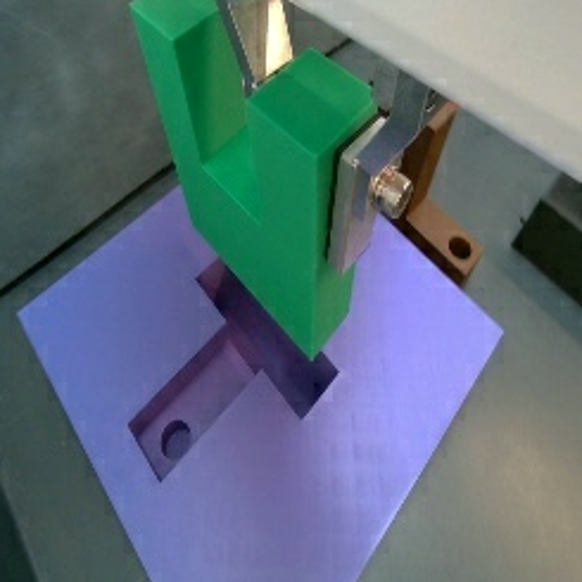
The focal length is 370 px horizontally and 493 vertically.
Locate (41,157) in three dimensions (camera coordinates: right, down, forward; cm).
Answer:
(-21.1, -8.5, 31.0)

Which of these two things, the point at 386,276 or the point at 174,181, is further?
the point at 174,181

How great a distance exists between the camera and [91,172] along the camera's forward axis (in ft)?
1.088

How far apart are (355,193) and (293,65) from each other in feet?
0.133

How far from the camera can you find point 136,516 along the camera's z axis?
194 mm

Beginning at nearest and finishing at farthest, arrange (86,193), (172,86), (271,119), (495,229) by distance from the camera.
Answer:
(271,119), (172,86), (86,193), (495,229)

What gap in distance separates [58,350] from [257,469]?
13.8 cm

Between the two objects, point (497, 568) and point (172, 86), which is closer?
point (172, 86)

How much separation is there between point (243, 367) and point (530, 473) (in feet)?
0.696

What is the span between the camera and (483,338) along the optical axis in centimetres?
24.6

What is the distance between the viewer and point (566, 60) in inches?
2.19

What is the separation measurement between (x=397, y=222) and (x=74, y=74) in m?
0.299

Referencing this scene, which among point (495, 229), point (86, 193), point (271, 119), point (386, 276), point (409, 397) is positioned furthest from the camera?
point (495, 229)

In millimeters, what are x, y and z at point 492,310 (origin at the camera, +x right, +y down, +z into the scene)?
(174, 12, 320)

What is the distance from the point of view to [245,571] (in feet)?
0.612

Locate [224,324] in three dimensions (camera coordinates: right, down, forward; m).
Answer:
(-0.043, 0.016, 0.244)

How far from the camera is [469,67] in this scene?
6.5 cm

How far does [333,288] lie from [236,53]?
0.260ft

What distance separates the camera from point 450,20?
0.207ft

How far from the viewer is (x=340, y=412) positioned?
0.730ft

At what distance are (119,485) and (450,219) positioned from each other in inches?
11.37

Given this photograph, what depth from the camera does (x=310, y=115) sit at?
11.3cm

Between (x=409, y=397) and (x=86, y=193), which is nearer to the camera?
(x=409, y=397)
